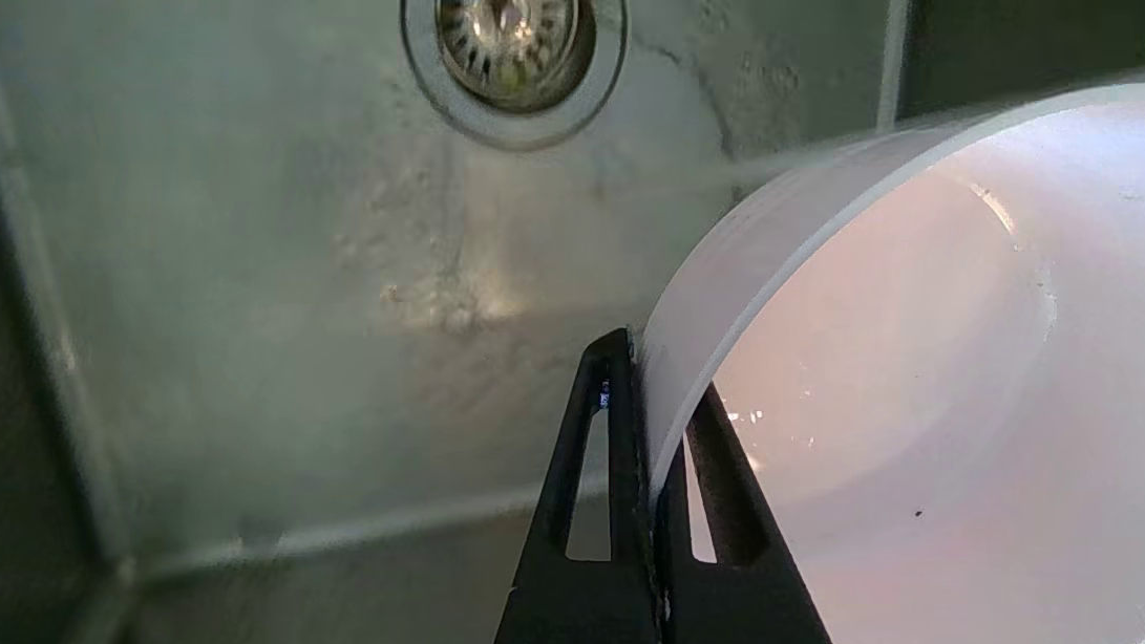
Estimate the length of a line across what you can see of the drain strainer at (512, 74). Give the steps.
Actual span ≈ 10.6 cm
Opposite edges: (416, 74), (617, 74)
Span in pixels = 617 − 416 = 201 px
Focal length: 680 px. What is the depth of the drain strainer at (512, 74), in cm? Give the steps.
Depth = focal length × actual span / span in pixels = 680 × 10.6 / 201 = 35.9 cm
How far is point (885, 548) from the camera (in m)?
0.184
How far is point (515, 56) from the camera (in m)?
0.344
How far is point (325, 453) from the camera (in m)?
0.377
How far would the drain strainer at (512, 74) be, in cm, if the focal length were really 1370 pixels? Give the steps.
Depth = focal length × actual span / span in pixels = 1370 × 10.6 / 201 = 72.2 cm
